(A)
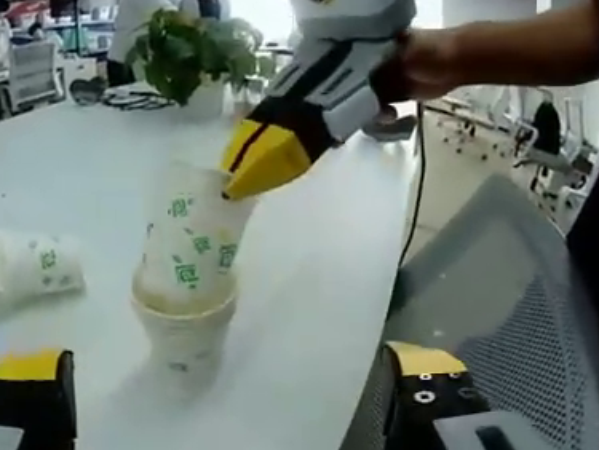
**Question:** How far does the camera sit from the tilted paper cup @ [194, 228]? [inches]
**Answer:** 7.2 inches

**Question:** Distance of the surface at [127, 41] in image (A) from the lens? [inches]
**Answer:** 50.9 inches

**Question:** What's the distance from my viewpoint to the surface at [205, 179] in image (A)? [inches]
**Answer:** 7.0 inches

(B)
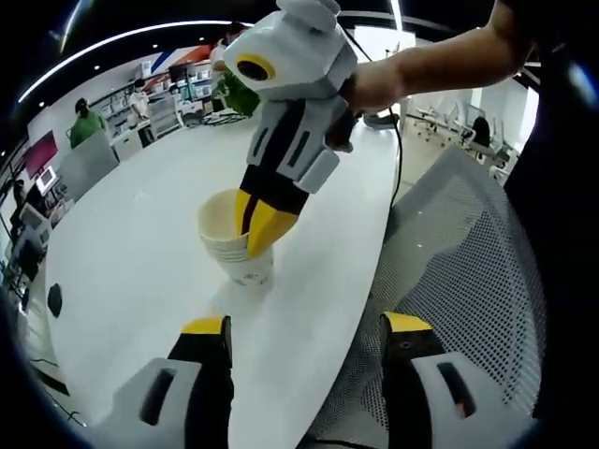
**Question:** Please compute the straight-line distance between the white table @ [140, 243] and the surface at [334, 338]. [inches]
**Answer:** 14.8 inches

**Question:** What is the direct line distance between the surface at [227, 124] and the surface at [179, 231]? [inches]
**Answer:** 28.6 inches

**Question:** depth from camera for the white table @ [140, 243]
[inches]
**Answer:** 11.3 inches

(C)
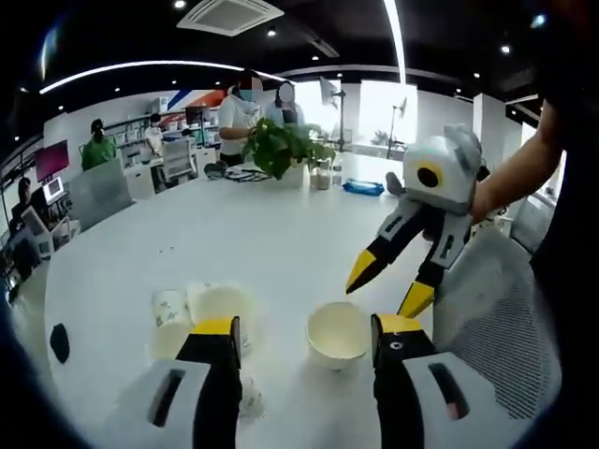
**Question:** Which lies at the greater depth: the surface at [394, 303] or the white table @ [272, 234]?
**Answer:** the white table @ [272, 234]

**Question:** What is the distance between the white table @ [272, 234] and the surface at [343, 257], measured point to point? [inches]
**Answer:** 7.5 inches

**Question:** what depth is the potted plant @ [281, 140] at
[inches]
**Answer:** 27.6 inches

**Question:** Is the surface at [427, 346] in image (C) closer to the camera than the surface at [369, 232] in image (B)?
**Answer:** yes

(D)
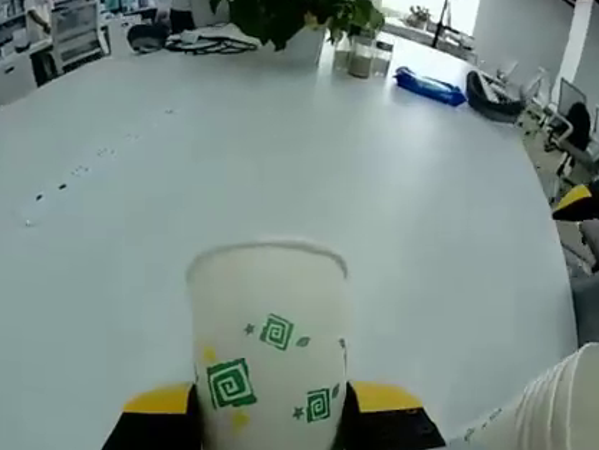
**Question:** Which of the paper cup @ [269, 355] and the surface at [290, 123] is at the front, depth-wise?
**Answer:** the paper cup @ [269, 355]

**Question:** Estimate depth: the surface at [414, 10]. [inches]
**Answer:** 126.6 inches

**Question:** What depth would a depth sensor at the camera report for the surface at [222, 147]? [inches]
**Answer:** 13.7 inches

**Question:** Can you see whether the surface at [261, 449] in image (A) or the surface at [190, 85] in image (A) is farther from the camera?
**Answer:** the surface at [190, 85] in image (A)

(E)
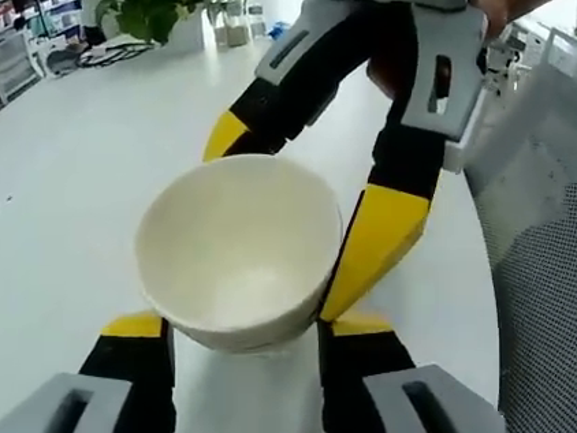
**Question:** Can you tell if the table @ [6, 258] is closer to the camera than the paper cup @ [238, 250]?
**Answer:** no

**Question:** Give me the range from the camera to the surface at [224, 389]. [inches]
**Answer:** 6.6 inches

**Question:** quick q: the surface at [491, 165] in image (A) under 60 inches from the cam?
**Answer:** no

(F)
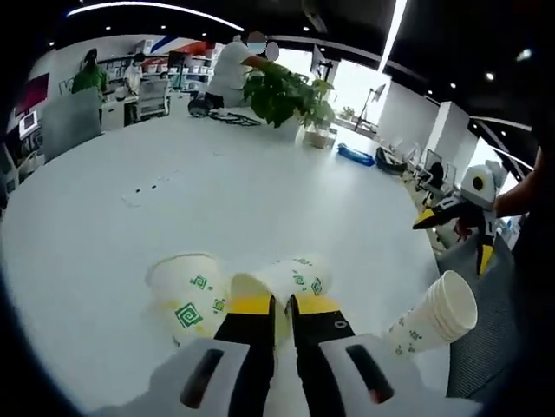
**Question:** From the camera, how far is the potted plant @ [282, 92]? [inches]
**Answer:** 21.6 inches

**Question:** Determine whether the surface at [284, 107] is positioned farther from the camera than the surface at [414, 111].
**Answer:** no

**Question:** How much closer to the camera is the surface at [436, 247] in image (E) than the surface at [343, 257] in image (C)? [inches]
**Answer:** 7.5 inches

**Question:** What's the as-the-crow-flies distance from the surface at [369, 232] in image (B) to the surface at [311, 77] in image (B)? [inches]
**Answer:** 10.0 inches

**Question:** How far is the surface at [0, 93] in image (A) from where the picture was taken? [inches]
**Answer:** 73.5 inches

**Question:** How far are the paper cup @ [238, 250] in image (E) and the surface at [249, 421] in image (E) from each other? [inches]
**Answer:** 5.3 inches

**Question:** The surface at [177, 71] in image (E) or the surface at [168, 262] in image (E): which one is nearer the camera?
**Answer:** the surface at [168, 262] in image (E)

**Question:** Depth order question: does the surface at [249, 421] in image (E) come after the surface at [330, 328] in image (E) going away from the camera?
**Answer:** yes

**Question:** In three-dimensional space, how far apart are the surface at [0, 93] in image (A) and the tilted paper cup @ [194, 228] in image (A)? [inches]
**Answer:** 124.4 inches

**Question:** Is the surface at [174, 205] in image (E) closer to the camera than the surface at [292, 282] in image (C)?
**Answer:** yes

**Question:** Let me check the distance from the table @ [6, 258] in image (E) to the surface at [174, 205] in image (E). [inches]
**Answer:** 12.2 inches

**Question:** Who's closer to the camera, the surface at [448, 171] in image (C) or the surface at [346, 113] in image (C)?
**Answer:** the surface at [448, 171] in image (C)

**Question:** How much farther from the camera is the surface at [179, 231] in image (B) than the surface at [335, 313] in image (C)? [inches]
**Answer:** 4.1 inches

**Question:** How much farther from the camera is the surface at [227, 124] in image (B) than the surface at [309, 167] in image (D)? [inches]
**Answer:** 19.0 inches

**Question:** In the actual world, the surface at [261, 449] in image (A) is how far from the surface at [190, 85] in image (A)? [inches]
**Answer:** 32.0 inches

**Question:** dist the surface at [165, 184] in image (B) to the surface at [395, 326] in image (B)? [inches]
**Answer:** 22.9 inches

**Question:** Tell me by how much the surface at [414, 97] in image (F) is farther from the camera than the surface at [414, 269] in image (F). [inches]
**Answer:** 130.7 inches

